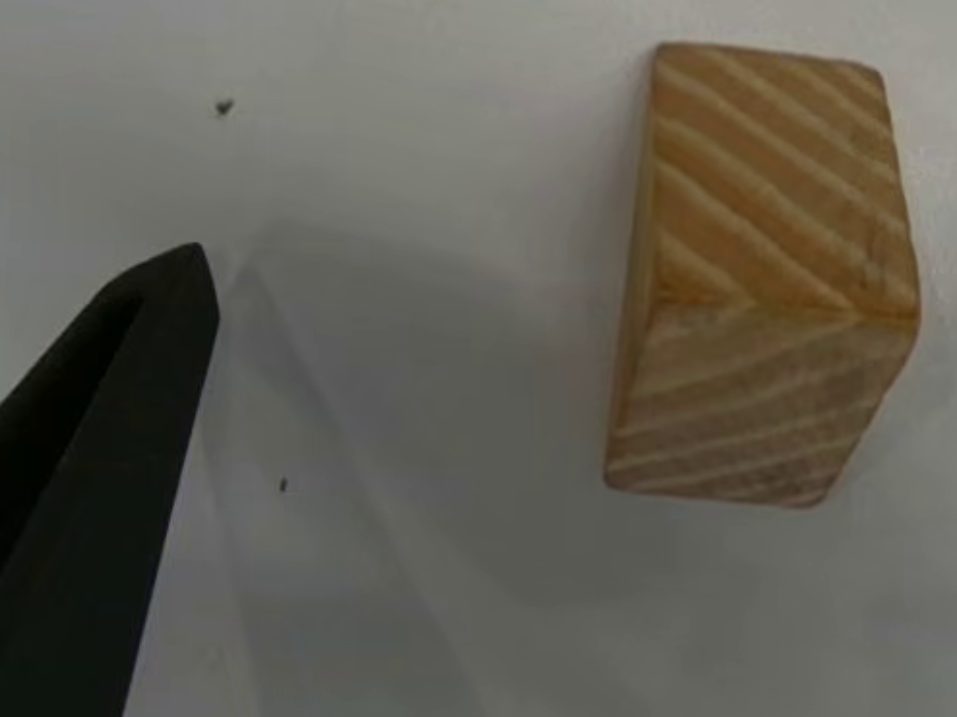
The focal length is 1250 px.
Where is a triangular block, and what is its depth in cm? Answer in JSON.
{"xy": [762, 283], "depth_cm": 11.4}
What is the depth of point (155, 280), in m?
0.109
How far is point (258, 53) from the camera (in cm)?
12.8
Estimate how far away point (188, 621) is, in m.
0.136
